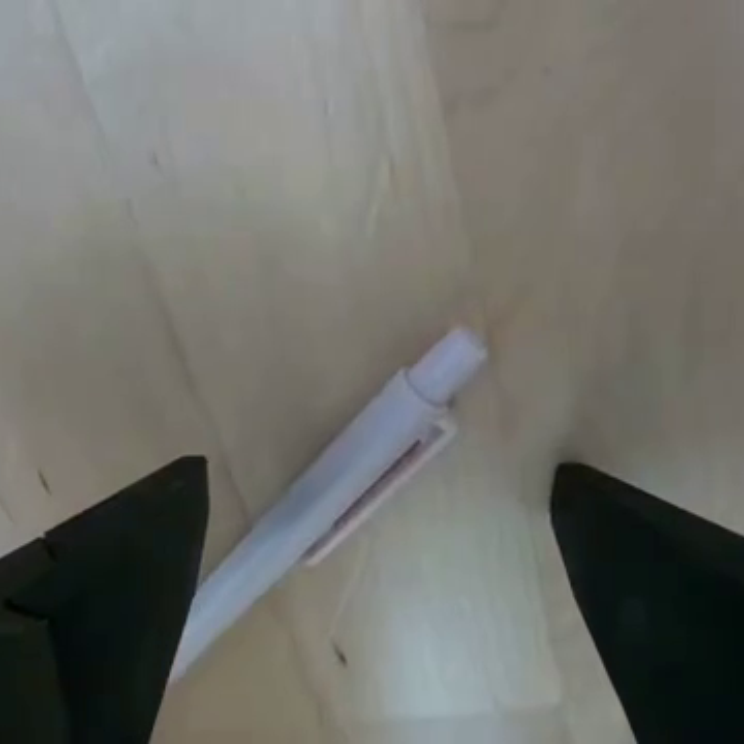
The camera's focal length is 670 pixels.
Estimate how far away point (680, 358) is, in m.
0.091
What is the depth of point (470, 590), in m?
0.113
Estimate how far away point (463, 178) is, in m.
0.086
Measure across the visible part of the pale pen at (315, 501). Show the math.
True size ≈ 1.3 cm
Edges: (295, 482), (349, 533)
Size in the image = √((349 - 295)² + (533 - 482)²) = 74 px
